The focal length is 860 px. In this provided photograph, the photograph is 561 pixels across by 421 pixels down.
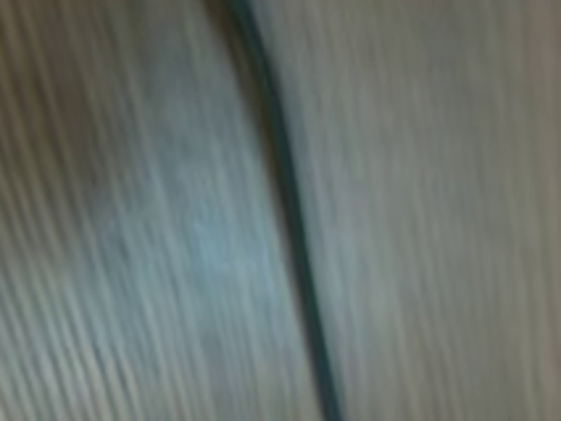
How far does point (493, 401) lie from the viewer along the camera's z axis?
0.743 ft

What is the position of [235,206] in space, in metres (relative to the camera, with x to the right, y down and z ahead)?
(-0.010, -0.001, 0.187)

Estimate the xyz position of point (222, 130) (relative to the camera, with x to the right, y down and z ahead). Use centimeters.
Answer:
(-1.3, -1.6, 18.2)

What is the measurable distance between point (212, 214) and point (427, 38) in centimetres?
5.7

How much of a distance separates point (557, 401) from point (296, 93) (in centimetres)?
11.0

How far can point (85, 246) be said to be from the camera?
0.18m

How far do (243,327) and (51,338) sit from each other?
4.4cm

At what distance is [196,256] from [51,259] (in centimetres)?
3.2

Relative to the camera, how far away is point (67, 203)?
6.82 inches

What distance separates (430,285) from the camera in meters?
0.21

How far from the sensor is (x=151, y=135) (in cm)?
17.7

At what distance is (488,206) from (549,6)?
43 millimetres

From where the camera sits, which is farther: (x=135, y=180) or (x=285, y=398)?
(x=285, y=398)

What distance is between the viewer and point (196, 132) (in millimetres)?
180

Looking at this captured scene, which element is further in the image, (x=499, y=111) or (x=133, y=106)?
(x=499, y=111)

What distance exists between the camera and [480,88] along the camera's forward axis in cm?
20.1

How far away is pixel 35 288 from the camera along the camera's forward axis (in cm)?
17.5

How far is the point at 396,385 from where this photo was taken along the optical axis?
0.704ft

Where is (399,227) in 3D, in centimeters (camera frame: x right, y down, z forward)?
(2.5, 0.4, 20.3)

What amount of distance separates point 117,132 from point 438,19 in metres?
0.07

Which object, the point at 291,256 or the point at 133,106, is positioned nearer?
the point at 133,106
